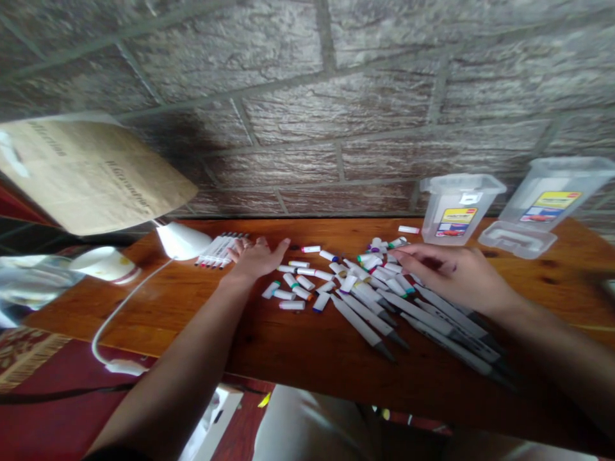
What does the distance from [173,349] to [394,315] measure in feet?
0.892

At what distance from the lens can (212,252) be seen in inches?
17.66

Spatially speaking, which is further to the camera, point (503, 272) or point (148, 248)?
point (148, 248)

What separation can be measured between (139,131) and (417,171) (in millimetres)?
561

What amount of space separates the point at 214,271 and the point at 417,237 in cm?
40.6

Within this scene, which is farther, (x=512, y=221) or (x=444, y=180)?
(x=512, y=221)

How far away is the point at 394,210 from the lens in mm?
462

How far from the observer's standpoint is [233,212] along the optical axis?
0.589 metres

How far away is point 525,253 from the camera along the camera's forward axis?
0.304m

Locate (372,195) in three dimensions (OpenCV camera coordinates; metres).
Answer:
(0.143, -0.102, 0.440)

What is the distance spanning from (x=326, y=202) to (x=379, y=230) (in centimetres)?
15.0

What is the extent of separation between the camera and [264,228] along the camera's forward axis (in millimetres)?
515

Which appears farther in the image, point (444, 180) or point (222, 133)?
point (222, 133)

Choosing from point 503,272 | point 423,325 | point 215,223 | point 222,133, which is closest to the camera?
point 423,325

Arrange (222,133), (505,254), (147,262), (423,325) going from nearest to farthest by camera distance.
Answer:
(423,325) < (505,254) < (222,133) < (147,262)

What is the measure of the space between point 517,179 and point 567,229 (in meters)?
0.146

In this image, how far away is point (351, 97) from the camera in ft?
1.001

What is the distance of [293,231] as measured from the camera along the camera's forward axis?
1.574 feet

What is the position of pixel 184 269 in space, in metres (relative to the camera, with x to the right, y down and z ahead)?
(-0.255, 0.109, 0.434)

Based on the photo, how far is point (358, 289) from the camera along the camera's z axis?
297 mm

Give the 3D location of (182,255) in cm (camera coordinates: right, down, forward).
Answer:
(-26.5, 7.1, 44.7)

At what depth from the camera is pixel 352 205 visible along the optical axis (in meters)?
0.474

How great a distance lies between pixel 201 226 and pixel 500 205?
0.695 metres
